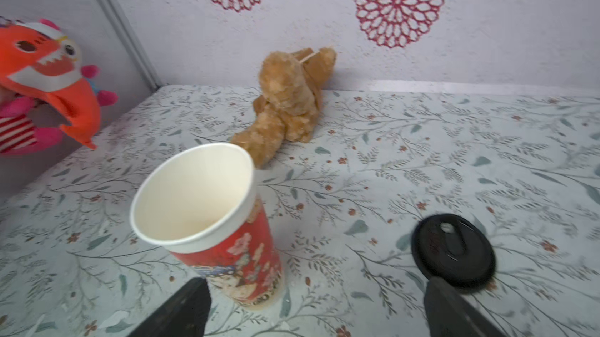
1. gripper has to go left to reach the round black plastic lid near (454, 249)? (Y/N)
N
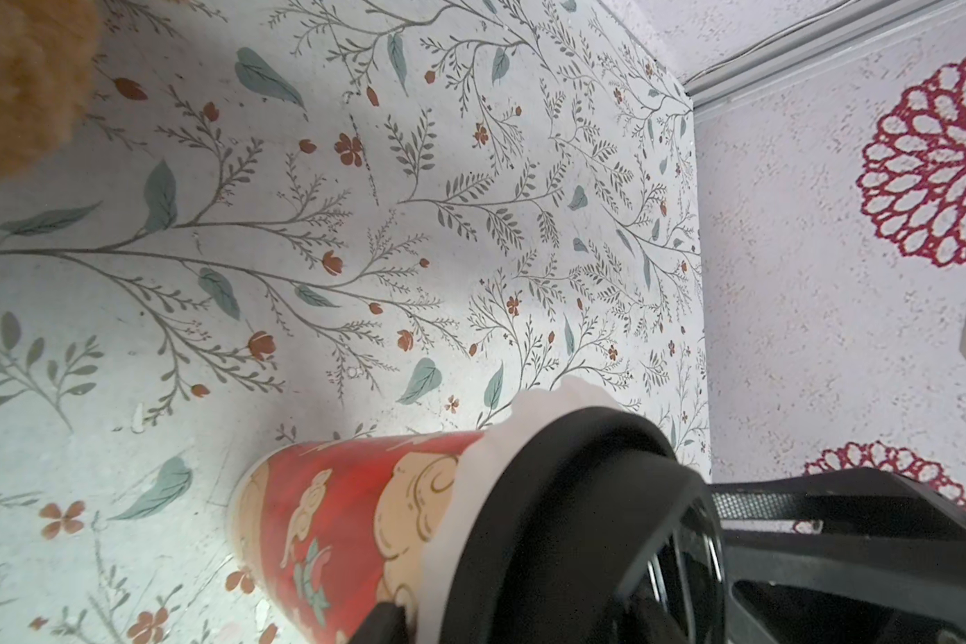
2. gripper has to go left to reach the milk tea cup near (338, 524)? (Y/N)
Y
